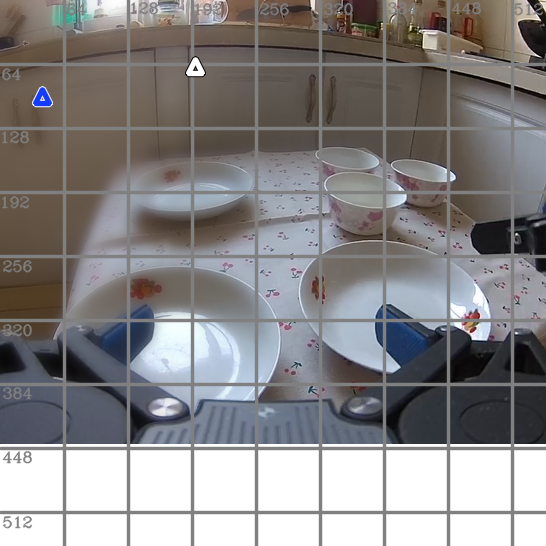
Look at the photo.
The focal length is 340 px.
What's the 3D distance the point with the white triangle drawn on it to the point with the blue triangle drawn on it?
416mm
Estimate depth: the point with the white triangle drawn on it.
793mm
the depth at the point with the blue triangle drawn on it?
690mm
